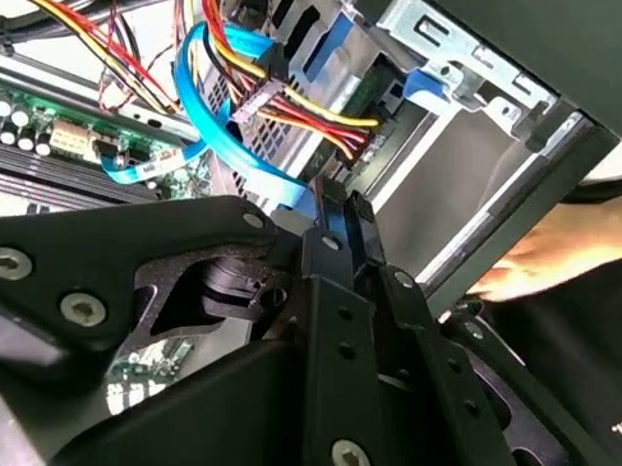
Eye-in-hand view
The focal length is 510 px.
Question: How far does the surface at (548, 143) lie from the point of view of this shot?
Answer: 20.0 cm.

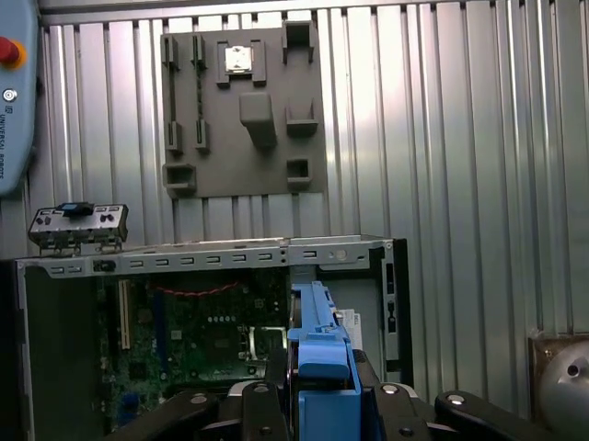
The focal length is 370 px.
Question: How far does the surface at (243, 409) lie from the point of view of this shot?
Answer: 9.9 cm.

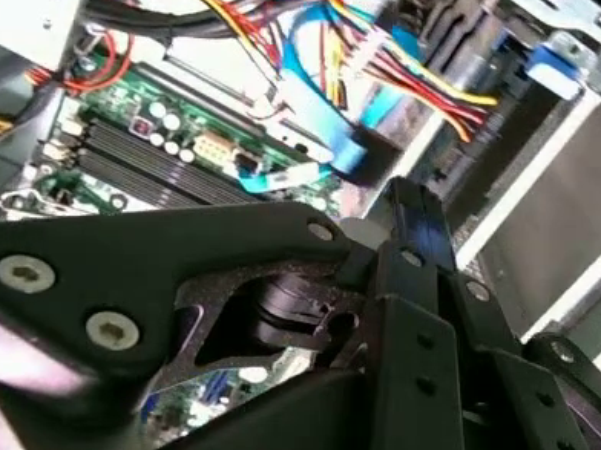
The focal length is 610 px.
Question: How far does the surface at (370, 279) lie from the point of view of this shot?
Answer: 12.1 cm.

